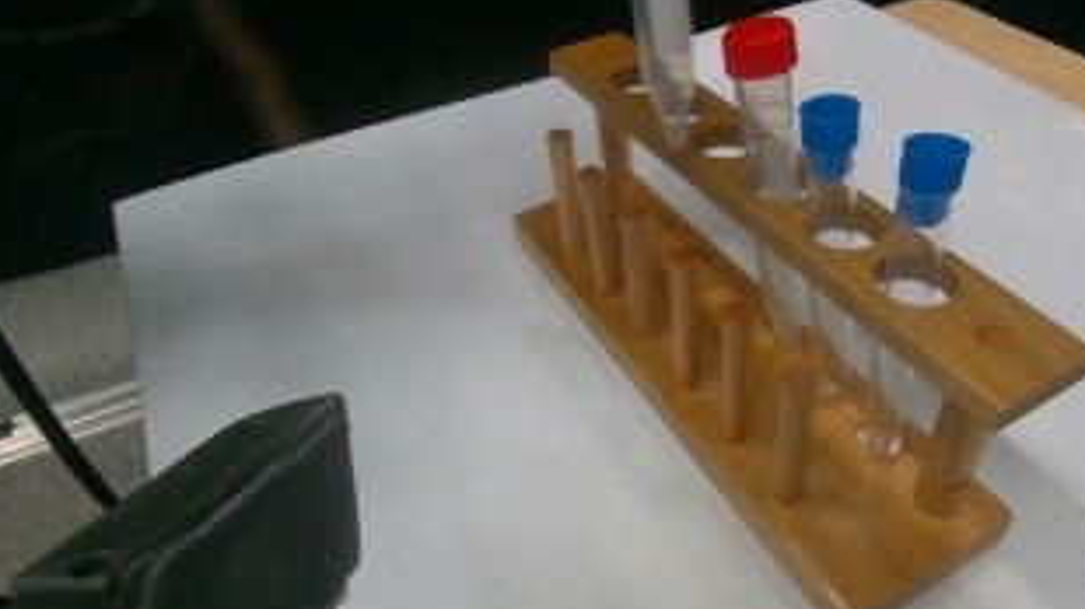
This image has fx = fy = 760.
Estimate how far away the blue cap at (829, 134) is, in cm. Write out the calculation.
Actual span ≈ 2.1 cm
Opposite edges: (829, 96), (829, 176)
Span in pixels = 176 - 96 = 80 px
Depth = focal length · actual span / span in pixels = 760 · 2.1 / 80 = 19.9 cm
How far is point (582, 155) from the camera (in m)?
0.43
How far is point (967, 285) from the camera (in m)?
0.20
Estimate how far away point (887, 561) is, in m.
0.23
